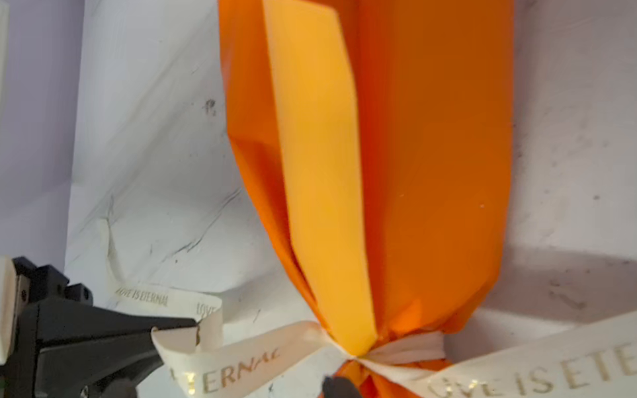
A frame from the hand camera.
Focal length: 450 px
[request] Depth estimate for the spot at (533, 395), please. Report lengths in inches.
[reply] 7.4
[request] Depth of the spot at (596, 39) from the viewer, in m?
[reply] 0.214
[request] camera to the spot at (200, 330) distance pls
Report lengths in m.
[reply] 0.240
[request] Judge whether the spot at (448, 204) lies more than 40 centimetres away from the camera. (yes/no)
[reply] no
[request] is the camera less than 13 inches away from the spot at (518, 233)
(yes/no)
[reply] yes
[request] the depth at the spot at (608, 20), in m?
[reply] 0.212
